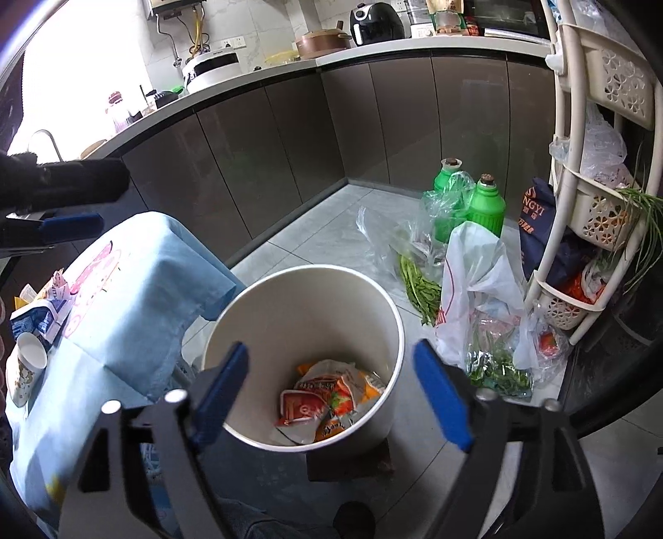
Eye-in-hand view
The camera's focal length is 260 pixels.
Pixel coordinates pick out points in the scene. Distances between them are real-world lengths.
The estimated distance from pixel (x=541, y=292) to pixel (x=318, y=136) is 121.1 centimeters.
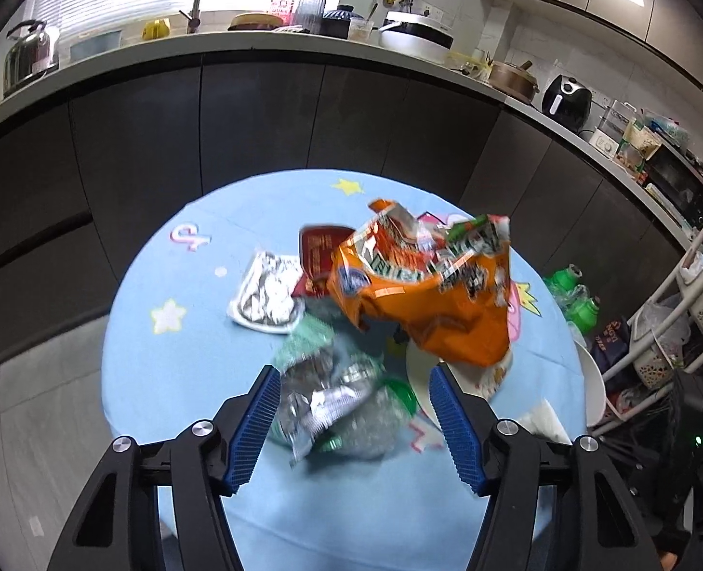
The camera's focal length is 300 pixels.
The estimated distance from pixel (x=373, y=433) to pixel (x=387, y=208) is 17.0 centimeters.
